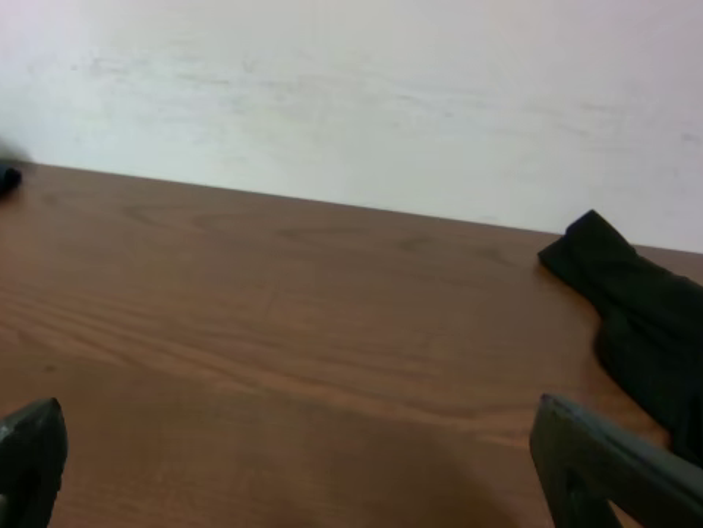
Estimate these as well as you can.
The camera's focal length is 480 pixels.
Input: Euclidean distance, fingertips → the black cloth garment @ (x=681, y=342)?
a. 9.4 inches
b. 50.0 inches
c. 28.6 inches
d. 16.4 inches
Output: d.
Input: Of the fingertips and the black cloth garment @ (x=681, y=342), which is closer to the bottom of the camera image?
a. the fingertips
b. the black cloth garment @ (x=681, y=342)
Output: a.
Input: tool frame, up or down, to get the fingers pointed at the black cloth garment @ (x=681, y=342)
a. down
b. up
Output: a.
